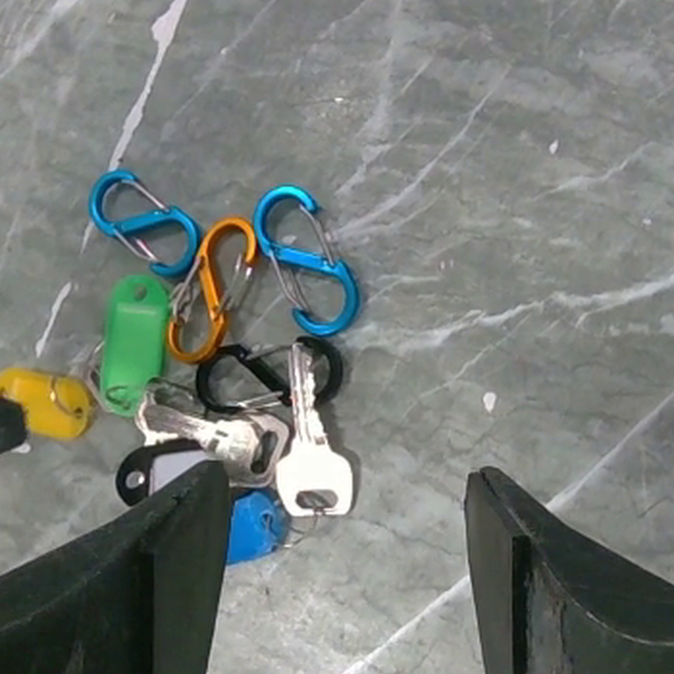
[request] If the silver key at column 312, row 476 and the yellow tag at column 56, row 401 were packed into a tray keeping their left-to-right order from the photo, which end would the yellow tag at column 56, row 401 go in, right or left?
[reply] left
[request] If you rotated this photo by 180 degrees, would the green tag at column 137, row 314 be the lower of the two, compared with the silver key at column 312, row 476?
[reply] yes
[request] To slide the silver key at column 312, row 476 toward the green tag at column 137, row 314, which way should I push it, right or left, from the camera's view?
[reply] left
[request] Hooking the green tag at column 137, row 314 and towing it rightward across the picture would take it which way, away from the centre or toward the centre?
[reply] toward the centre
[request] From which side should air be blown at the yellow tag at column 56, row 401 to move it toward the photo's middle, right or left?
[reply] left
